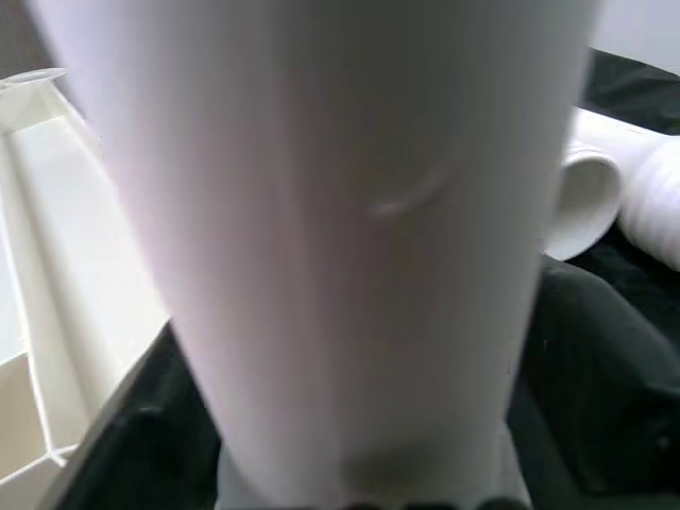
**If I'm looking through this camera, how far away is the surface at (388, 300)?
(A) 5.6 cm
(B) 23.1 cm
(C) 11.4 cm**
(A) 5.6 cm

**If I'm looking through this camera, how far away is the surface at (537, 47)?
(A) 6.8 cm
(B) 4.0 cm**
(A) 6.8 cm

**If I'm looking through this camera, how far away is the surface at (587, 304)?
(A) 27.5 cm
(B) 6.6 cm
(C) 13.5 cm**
(B) 6.6 cm

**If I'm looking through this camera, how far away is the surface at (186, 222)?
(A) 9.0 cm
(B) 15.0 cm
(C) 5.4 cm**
(C) 5.4 cm

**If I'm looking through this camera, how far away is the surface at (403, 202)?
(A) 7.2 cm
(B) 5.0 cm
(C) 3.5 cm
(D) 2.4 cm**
(B) 5.0 cm

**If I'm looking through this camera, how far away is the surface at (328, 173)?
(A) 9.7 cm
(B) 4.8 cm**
(B) 4.8 cm

